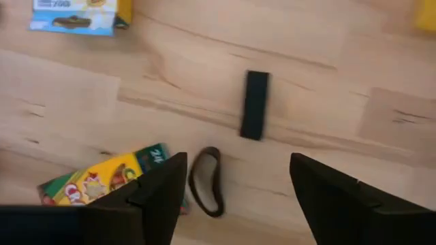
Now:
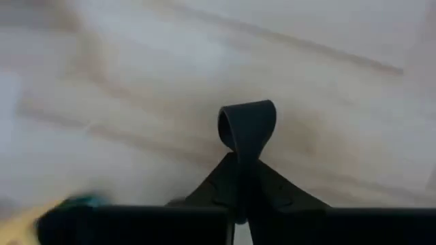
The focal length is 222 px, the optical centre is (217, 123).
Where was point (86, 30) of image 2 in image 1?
[152, 54]
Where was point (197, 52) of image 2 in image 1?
[216, 64]
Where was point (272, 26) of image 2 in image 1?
[258, 47]
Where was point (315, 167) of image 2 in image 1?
[288, 129]
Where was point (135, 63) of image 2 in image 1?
[180, 71]
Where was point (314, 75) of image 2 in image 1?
[284, 74]
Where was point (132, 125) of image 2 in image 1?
[178, 107]
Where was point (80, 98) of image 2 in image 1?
[148, 92]
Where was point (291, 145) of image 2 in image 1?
[273, 116]
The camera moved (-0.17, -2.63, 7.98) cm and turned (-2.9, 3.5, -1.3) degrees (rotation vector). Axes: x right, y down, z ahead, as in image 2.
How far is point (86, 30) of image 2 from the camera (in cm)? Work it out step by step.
Same point in image 1: (152, 54)
Lens distortion: small
Corrected for the turn = (152, 54) rotated by (2.9, -3.5, 1.3) degrees = (137, 38)
Parallax in x = 137 − 86 = 51 px
Pixels from centre = 137 − 217 = -80 px
Depth = (focal length × move right − pixels from centre × move ahead) / parallax = (222 × (-0.17) − (-80) × 7.98) / 51 = (-37.74 − (-638.4)) / 51 = 600.66 / 51 = 11.8 cm
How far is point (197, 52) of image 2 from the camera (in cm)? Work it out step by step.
Same point in image 1: (216, 64)
Lens distortion: small
Corrected for the turn = (216, 64) rotated by (2.9, -3.5, 1.3) degrees = (204, 51)
Parallax in x = 204 − 197 = 7 px, too small to triangulate
Estimated depth ≈ 11.2 cm
